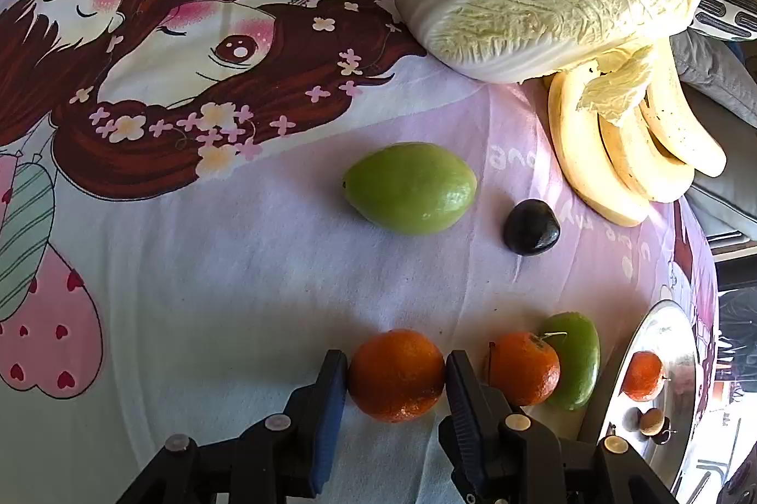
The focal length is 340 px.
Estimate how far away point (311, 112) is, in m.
0.14
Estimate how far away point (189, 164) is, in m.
0.11
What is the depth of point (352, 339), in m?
0.13
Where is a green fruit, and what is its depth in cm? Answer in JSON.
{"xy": [411, 187], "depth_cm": 12.2}
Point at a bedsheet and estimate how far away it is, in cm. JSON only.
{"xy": [173, 81], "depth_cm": 11.0}
